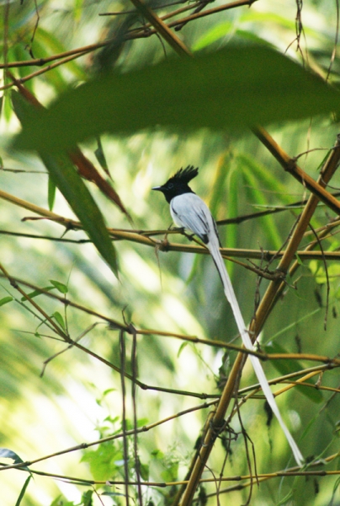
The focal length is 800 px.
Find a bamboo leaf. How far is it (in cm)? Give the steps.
Location: (292, 368)
Opposite edges: (268, 343), (319, 401)
Size in pixels = √((319 - 268)² + (401 - 343)²) = 77 px
True size ≈ 9.0 cm
Depth = focal length · true size / size in pixels = 800 · 9.0 / 77 = 93.5 cm
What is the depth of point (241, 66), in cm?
44.2
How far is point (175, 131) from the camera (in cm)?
43.9
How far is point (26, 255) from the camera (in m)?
1.351
